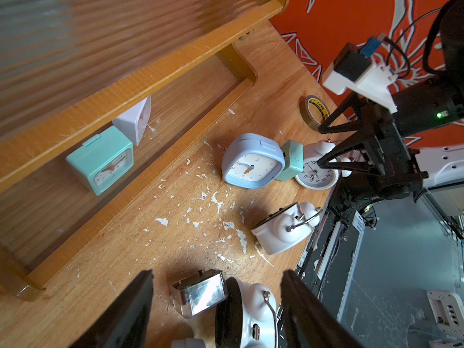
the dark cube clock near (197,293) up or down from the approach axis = down
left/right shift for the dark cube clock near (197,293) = left 19 millimeters
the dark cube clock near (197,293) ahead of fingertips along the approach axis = 76 millimeters
